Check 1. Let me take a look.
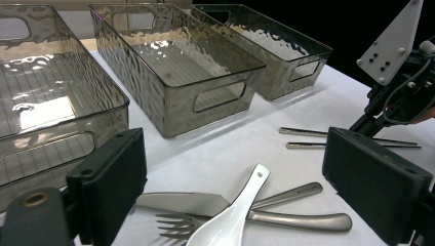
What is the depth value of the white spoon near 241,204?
The photo places the white spoon near 241,204 at a depth of 0.207 m.
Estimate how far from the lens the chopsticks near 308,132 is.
The camera is separated from the chopsticks near 308,132 by 0.332 m.
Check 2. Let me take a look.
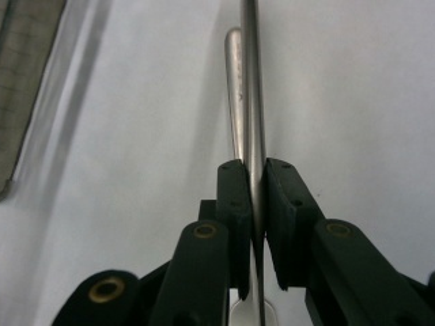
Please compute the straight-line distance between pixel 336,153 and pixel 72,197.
The actual distance between pixel 336,153 and pixel 72,197 is close to 0.135 m.
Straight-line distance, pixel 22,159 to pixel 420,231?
From pixel 22,159 to pixel 420,231 it is 0.203 m.
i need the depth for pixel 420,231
In camera coordinates, pixel 420,231 has a depth of 0.133 m.
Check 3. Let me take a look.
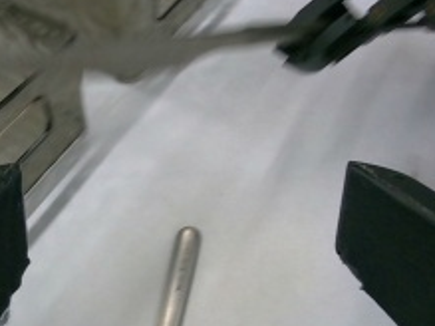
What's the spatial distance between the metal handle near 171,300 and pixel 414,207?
The segment joining the metal handle near 171,300 and pixel 414,207 has a length of 0.164 m.
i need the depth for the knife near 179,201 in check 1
The knife near 179,201 in check 1 lies at roughly 0.206 m from the camera.
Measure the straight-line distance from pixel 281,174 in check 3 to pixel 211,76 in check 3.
Measured in 3D, the distance from pixel 281,174 in check 3 to pixel 211,76 in check 3 is 0.092 m.
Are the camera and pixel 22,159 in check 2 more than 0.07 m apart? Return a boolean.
true
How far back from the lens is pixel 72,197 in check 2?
The camera sees pixel 72,197 in check 2 at a depth of 0.155 m.
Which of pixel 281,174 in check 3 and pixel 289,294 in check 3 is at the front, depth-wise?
Between pixel 281,174 in check 3 and pixel 289,294 in check 3, the one closer to the camera is pixel 289,294 in check 3.
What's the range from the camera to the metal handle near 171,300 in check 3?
The metal handle near 171,300 in check 3 sits 0.223 m from the camera.
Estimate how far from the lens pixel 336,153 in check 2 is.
Pixel 336,153 in check 2 has a depth from the camera of 0.140 m.
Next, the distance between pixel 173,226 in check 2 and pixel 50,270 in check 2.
Straight-line distance, pixel 173,226 in check 2 to pixel 50,270 in check 2: 0.068 m.
